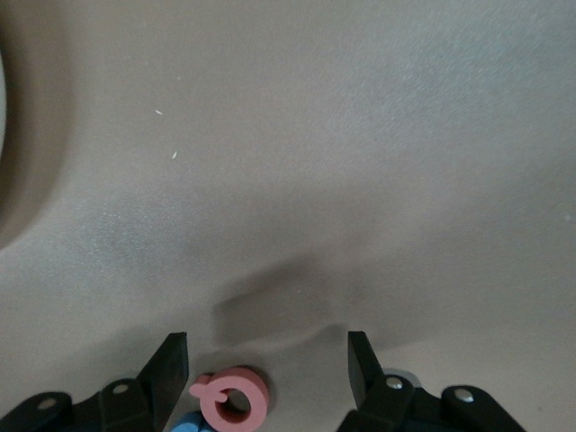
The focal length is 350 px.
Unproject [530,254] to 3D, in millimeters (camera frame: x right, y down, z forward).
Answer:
(106, 16, 152)

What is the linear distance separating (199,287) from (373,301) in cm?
8.2

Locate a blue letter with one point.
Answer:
(185, 425)

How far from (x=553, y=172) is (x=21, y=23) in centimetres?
24.2

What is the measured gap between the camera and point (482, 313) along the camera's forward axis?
6.20 inches

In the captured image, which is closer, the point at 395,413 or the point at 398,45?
the point at 395,413

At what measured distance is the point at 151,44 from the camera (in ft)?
0.50

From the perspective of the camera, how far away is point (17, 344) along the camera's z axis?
178 millimetres

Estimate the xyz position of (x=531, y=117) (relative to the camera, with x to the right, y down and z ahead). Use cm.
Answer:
(10.1, -4.2, 14.4)

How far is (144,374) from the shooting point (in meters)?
0.12

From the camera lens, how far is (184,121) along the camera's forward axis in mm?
155

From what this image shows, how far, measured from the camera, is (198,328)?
16.9 centimetres

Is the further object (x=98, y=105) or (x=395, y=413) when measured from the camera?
(x=98, y=105)

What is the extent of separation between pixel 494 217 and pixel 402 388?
8.8 cm

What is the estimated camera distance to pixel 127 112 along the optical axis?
0.16m

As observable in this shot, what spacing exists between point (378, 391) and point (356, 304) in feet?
0.19

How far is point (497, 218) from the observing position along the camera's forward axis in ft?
0.49
